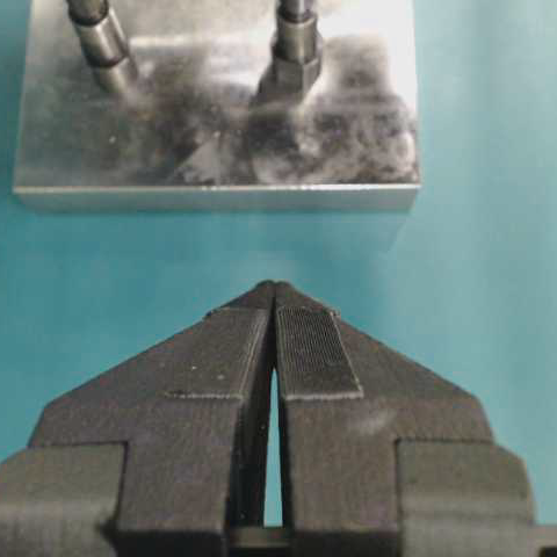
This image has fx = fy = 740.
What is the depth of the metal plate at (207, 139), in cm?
28.2
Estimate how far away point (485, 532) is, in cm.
7.0
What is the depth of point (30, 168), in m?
0.28
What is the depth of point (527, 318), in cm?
27.6
